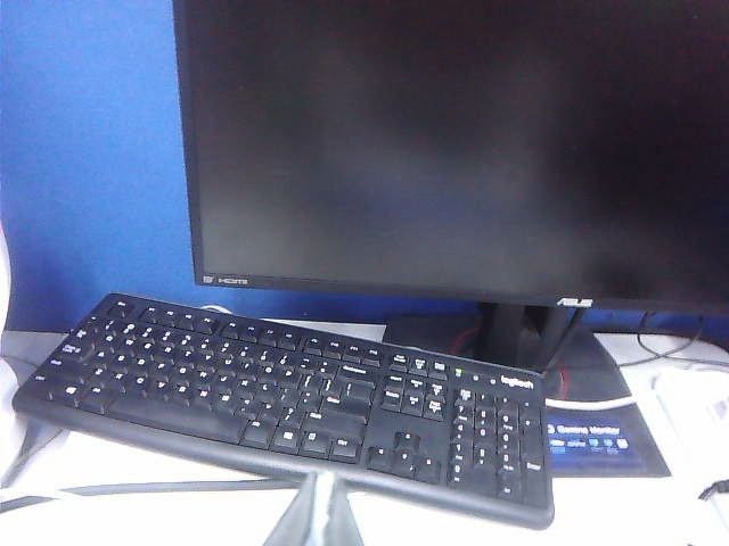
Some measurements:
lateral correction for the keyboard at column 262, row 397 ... left
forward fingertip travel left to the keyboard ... 11 inches
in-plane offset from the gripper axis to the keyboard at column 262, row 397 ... 4 inches to the left and 9 inches down
